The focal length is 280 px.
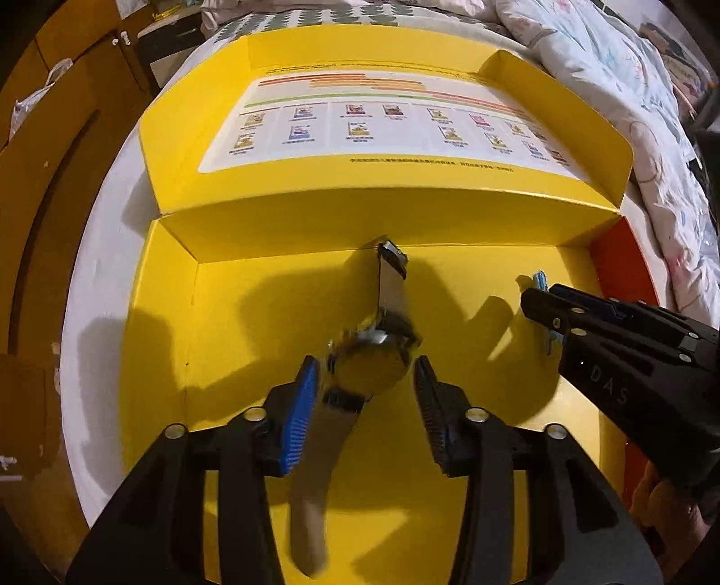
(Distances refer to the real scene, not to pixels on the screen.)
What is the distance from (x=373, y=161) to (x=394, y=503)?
0.183 meters

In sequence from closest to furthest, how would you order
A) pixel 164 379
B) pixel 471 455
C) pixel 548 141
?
pixel 471 455 → pixel 164 379 → pixel 548 141

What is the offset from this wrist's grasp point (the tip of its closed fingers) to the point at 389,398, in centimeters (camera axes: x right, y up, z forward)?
(1.5, -2.1, 0.9)

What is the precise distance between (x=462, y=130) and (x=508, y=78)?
0.198 metres

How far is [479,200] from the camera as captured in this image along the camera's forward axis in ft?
0.453

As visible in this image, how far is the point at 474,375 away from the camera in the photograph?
14.3cm

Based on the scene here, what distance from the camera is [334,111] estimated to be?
163mm

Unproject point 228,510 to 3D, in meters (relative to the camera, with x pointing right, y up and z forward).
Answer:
(-0.028, -0.045, 0.040)

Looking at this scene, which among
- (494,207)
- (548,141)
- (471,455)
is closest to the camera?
(471,455)

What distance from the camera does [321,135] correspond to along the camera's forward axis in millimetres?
147

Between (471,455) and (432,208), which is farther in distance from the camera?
(432,208)

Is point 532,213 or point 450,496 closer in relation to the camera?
point 450,496

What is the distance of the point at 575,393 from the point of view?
0.450 ft

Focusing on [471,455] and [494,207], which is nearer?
[471,455]

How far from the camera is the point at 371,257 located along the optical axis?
0.563ft

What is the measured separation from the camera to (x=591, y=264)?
0.584 ft

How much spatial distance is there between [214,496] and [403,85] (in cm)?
34.1

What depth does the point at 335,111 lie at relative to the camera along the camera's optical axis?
0.164 metres

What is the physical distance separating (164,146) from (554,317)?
8.88 inches

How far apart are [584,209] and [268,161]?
20.7 cm

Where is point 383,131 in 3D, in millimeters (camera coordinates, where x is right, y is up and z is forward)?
(14, 100, 151)

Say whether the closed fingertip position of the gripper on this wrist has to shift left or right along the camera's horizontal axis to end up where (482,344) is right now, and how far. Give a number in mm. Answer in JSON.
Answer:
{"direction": "right", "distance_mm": 71}

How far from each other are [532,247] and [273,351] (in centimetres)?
19.3

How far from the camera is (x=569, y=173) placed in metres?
0.151

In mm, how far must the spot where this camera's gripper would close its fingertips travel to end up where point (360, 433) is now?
38

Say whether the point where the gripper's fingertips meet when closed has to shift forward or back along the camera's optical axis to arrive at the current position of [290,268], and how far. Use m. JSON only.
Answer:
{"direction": "forward", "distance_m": 0.037}

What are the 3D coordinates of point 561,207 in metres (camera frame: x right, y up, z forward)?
(0.131, 0.056, 0.141)
